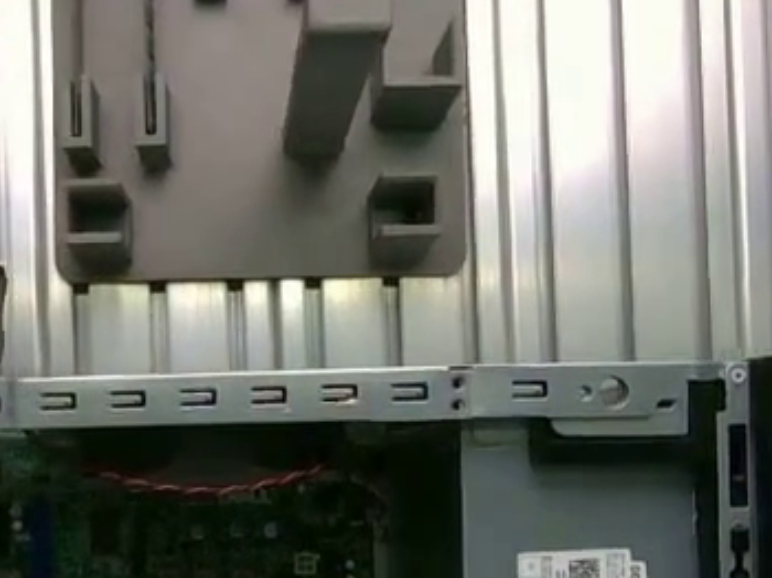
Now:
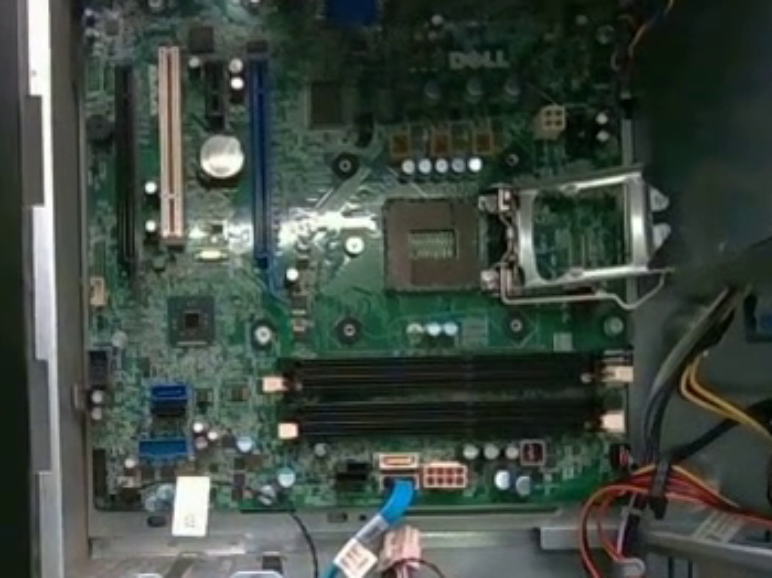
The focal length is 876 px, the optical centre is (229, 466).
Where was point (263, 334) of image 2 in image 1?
out of view
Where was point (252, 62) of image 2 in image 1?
[35, 497]
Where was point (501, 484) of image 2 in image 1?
out of view
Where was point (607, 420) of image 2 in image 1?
out of view
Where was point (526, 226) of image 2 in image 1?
out of view
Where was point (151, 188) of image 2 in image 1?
out of view
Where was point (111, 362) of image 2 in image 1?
out of view
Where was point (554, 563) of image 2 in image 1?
out of view
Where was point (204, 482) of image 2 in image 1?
out of view
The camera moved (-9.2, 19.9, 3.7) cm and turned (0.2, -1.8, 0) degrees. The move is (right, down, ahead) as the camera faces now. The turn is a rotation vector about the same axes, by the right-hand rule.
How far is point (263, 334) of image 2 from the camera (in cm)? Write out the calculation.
In image 1: out of view, so can't triangulate
Depth ~ 39.2 cm
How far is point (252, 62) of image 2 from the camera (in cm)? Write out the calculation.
In image 1: (35, 497)
Lens distortion: small
Without the rotation = (35, 497) rotated by (-0.2, 1.8, 0) degrees = (64, 500)
Parallax in y = 500 - 62 = 438 px
Pixels from centre = 500 - 466 = 34 px
Depth = (focal length * move down - pixels from centre * move ahead) / parallax = (876 * 19.9 - 34 * 3.7) / 438 = (17432.4 - 125.8) / 438 = 17306.6 / 438 = 39.5 cm
